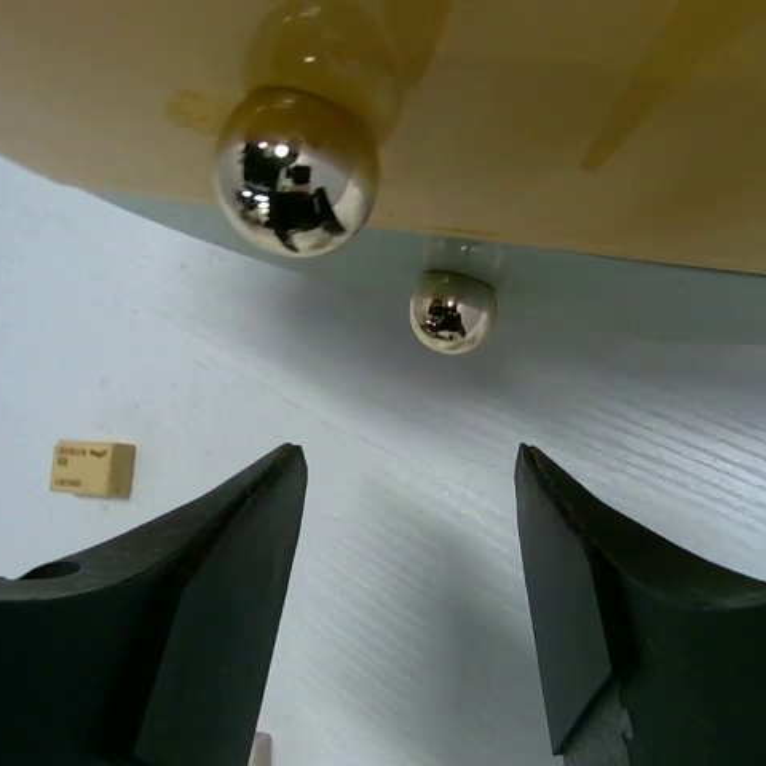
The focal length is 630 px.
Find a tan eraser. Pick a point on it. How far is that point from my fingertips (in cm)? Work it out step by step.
Where the fingertips would meet: at (409, 462), depth ~ 14.9 cm
Tan eraser: at (96, 469), depth ~ 25.5 cm
Ahead = object depth - fingertip depth = 25.5 - 14.9 = 10.6 cm
Right of the fingertips ~ -13.3 cm
Down from the fingertips ~ 1.5 cm
Straight-line distance = sqrt(ahead**2 + right**2 + down**2) = sqrt(10.6**2 + (-13.3)**2 + 1.5**2) = 17.1 cm
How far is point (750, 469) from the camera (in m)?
0.185
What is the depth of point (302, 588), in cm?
22.8
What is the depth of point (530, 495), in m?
0.134
